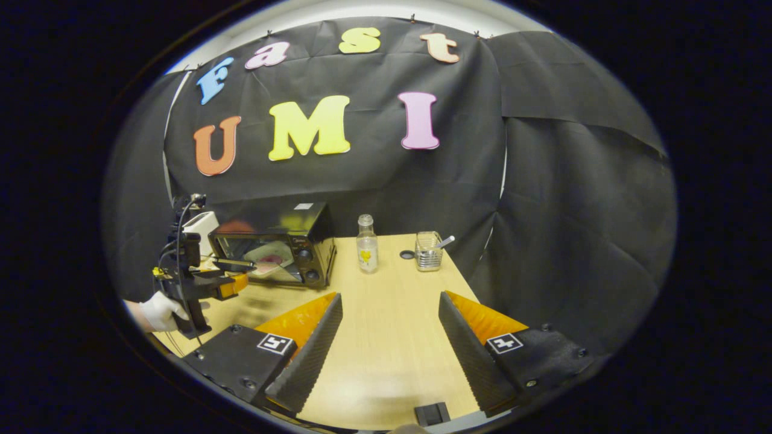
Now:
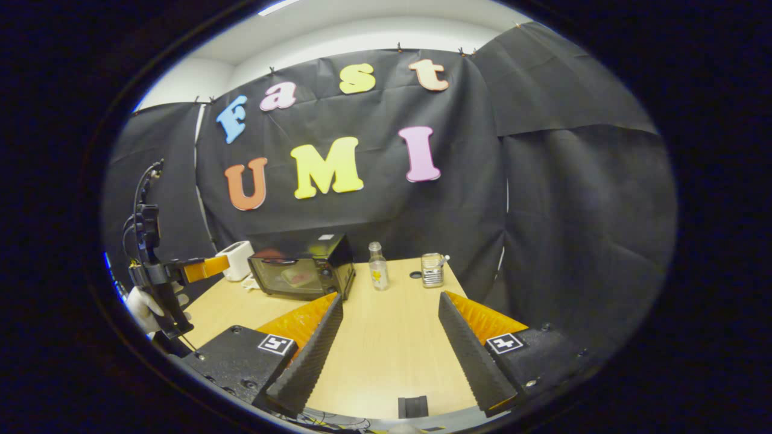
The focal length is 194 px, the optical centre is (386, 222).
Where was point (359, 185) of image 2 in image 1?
[345, 148]
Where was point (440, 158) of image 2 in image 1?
[440, 128]
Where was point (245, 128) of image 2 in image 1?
[223, 88]
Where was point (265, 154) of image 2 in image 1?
[240, 113]
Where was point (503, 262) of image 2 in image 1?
[490, 243]
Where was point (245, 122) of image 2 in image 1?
[225, 81]
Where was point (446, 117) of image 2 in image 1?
[451, 89]
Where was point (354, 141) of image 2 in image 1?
[346, 100]
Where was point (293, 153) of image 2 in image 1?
[272, 110]
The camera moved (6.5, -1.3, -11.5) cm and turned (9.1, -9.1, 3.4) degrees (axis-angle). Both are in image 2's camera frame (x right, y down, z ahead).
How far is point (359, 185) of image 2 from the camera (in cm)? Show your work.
In image 1: (345, 148)
Lens distortion: too large to triangulate
Depth by eye ≈ 88.9 cm
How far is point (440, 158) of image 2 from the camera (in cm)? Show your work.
In image 1: (440, 128)
Lens distortion: too large to triangulate
Depth by eye ≈ 84.6 cm
